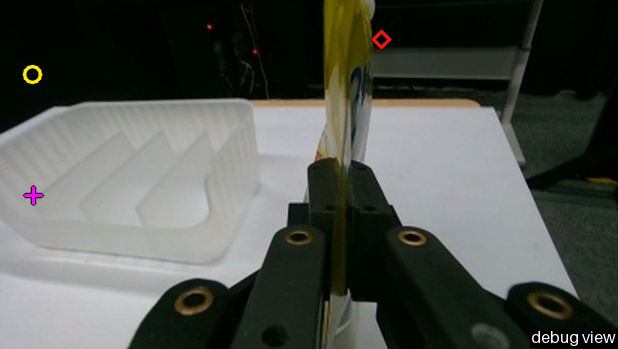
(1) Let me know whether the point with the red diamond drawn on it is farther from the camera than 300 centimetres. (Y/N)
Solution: N
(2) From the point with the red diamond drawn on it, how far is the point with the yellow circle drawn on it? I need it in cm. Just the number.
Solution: 151.2
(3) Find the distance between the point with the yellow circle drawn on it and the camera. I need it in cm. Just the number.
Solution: 116.0
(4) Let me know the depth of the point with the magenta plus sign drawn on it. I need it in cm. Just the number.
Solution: 32.5
